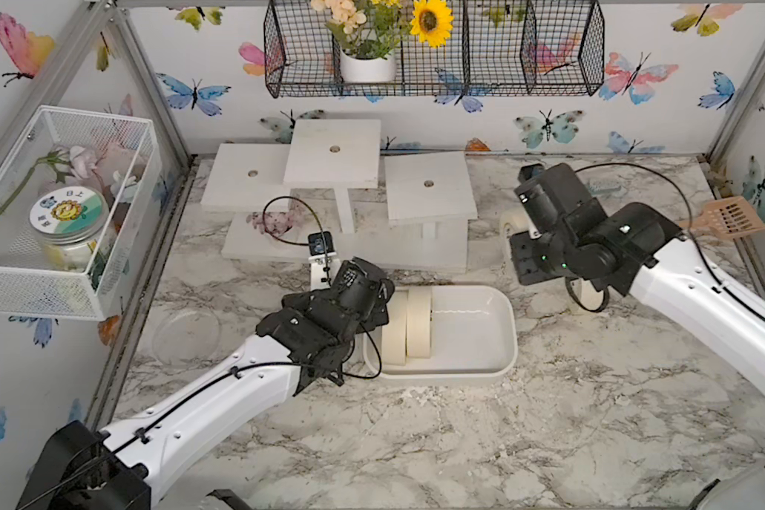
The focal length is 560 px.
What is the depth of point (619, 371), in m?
0.93
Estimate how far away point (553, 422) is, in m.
0.88
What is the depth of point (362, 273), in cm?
64.0
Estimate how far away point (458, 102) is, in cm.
117.4
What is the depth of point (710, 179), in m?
1.22
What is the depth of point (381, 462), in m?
0.83
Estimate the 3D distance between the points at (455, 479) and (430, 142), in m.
0.71
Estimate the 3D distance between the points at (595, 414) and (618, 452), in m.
0.06
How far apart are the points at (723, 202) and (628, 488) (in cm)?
62.6
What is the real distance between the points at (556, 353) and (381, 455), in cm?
33.1
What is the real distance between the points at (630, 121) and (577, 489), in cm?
73.5
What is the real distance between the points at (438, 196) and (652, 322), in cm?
43.8
